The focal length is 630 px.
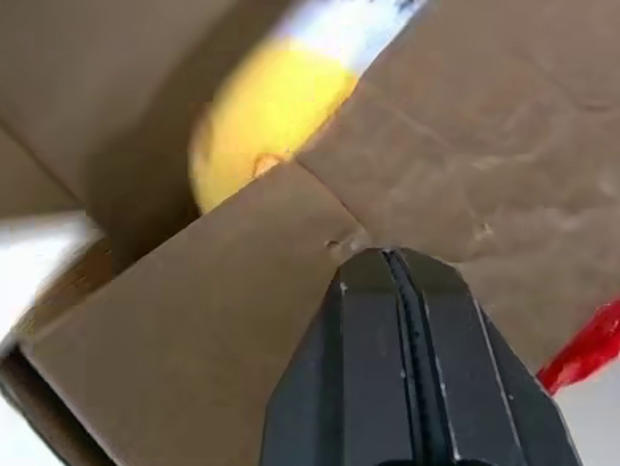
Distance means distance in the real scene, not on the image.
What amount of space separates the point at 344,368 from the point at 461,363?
1.3 centimetres

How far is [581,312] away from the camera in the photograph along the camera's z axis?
10.7 cm

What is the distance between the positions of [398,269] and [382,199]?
0.067ft

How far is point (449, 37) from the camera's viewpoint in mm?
106

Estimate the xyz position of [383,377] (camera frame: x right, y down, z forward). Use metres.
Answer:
(0.008, 0.015, 0.064)

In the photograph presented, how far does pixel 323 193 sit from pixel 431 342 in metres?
0.039

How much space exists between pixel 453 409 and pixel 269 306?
4.2cm

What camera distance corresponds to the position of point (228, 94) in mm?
142

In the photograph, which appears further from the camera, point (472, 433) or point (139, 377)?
point (139, 377)

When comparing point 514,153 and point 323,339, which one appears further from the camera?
point 514,153

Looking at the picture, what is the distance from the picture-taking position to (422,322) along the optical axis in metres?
0.071

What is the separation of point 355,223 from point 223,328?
2.6 cm

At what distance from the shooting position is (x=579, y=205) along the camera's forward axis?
10.7 cm

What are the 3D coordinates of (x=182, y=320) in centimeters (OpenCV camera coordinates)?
(-1.9, 1.3, 9.4)

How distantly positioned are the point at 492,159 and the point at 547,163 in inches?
0.40

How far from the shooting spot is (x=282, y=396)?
6.6 centimetres

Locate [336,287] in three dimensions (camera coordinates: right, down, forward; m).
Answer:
(0.003, 0.007, 0.077)

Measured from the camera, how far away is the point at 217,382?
0.094 m

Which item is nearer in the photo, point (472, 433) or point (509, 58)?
point (472, 433)

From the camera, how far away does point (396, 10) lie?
132 millimetres

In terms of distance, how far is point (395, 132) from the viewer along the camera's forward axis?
10.4 centimetres
